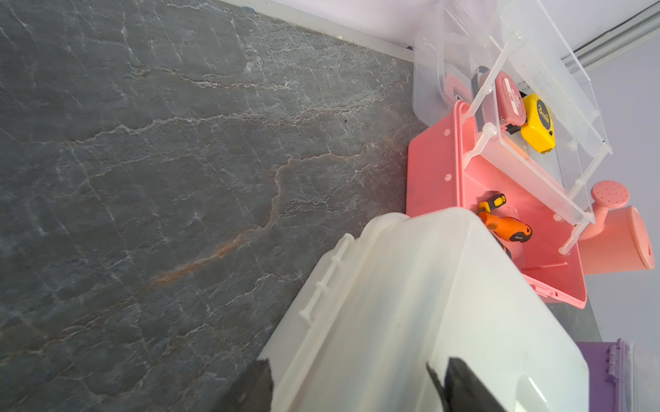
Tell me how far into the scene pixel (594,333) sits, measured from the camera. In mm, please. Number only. 505
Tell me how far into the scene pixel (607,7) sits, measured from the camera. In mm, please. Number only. 442
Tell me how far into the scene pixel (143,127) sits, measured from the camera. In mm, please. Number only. 184
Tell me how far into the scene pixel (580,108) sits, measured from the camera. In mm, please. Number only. 322
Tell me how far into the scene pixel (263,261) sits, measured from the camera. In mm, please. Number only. 201
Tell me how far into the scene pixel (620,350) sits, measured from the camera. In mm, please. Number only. 361
